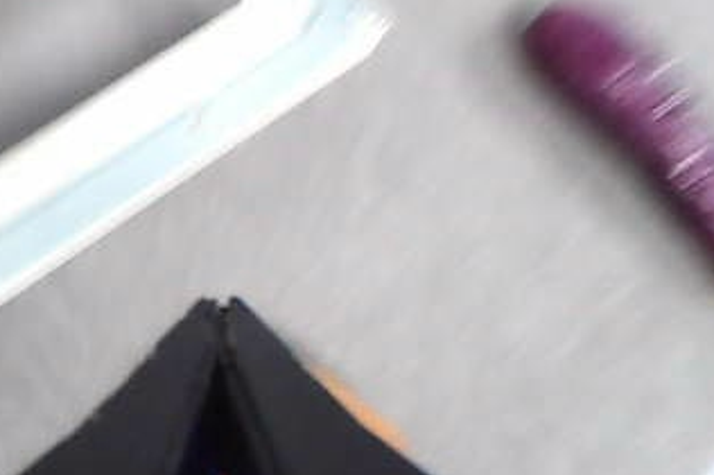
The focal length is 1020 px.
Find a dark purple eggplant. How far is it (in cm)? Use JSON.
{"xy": [654, 150], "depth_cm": 45.5}
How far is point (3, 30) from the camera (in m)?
0.44
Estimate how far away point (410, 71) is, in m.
0.47
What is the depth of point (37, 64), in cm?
43.7
